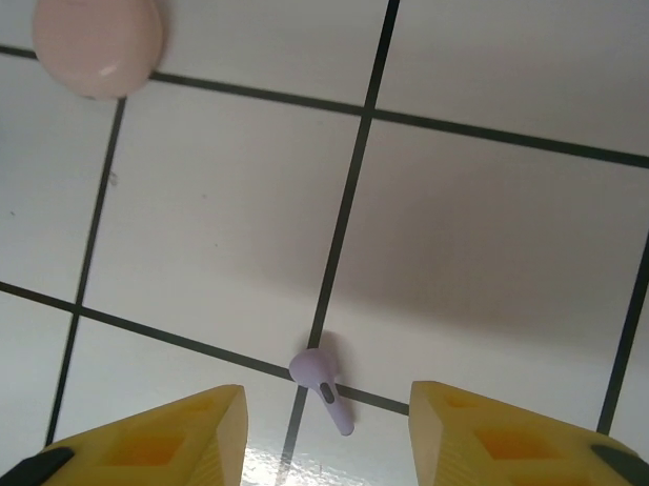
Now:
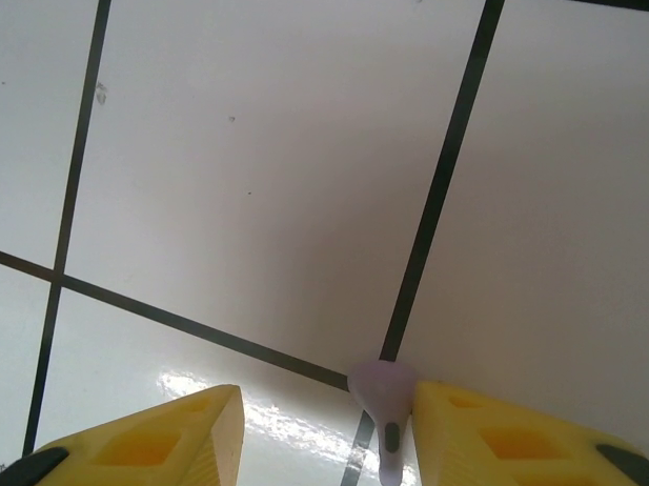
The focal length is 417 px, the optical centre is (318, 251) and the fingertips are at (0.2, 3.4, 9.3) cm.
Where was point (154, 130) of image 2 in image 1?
[151, 204]
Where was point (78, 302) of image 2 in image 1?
[93, 327]
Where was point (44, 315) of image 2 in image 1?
[66, 338]
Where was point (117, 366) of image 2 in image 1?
[122, 375]
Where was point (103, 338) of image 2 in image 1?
[112, 353]
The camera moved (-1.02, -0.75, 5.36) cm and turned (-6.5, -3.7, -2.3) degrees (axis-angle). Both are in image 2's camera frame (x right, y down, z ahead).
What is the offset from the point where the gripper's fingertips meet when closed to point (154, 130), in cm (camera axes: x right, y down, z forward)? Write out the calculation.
In image 1: (151, 204)
Lens distortion: small
Without the rotation = (151, 204) rotated by (6.5, 3.7, 2.3) degrees = (181, 151)
Parallax in x = 181 - 154 = 27 px
Pixels from centre = 181 - 318 = -137 px
Depth = (focal length * move right - pixels from centre * move ahead) / parallax = (417 * (-1.02) - (-137) * 5.36) / 27 = (-425.34 - (-734.32)) / 27 = 308.98 / 27 = 11.4 cm
Right of the camera = (x - centre x) * depth / focal length = (154 - 318) * 11.4 / 417 = -4.5 cm
Down from the camera = (y - centre y) * depth / focal length = (130 - 251) * 11.4 / 417 = -3.3 cm
Offset = (right, down, depth) - fingertips = (-4.5, -3.3, 11.4) - (0.2, 3.4, 9.3) = (-4.7, -6.7, 2.1) cm
Between the fingers? no
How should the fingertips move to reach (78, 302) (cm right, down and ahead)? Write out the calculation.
In image 1: (93, 327)
Lens distortion: small
Without the rotation = (93, 327) rotated by (6.5, 3.7, 2.3) degrees = (127, 269)
Parallax in x = 127 - 78 = 49 px
Pixels from centre = 127 - 318 = -191 px
Depth = (focal length * move right - pixels from centre * move ahead) / parallax = (417 * (-1.02) - (-191) * 5.36) / 49 = (-425.34 - (-1023.76)) / 49 = 598.42 / 49 = 12.2 cm
Right of the camera = (x - centre x) * depth / focal length = (78 - 318) * 12.2 / 417 = -7.0 cm
Down from the camera = (y - centre y) * depth / focal length = (302 - 251) * 12.2 / 417 = 1.5 cm
Offset = (right, down, depth) - fingertips = (-7.0, 1.5, 12.2) - (0.2, 3.4, 9.3) = (-7.2, -1.9, 2.9) cm
Between the fingers? no
